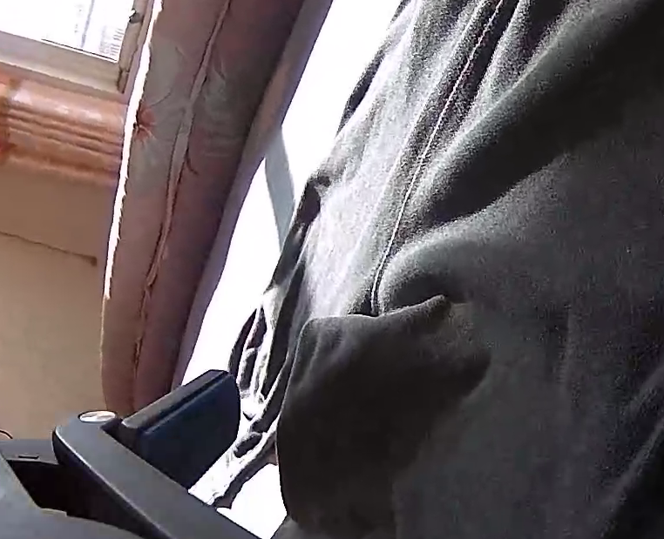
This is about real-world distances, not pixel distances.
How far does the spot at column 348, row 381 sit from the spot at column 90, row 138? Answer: My estimate is 263.3 cm.
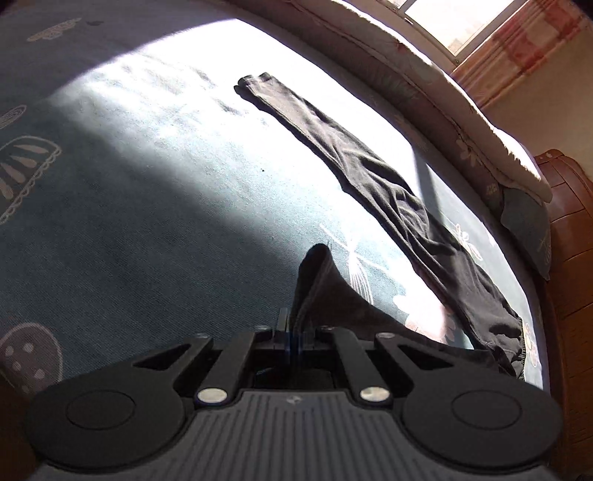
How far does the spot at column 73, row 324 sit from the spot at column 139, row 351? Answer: My estimate is 5.0 cm.
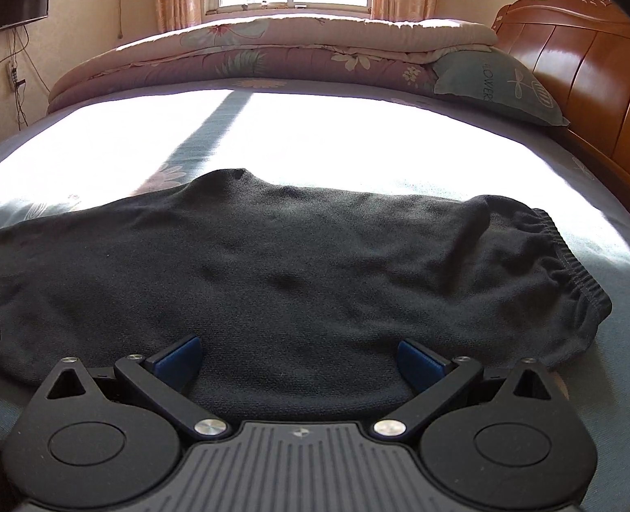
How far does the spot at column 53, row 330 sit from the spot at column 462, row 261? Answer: My estimate is 28.2 cm.
